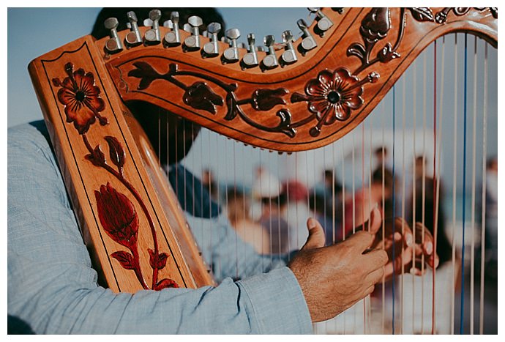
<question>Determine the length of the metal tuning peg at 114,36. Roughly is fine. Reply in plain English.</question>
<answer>I'd put the metal tuning peg at 114,36 at 5 cm.</answer>
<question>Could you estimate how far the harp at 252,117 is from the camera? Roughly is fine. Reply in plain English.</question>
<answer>That's 92 cm.</answer>
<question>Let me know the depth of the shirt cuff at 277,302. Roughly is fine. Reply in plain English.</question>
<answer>Its depth is about 88 cm.</answer>
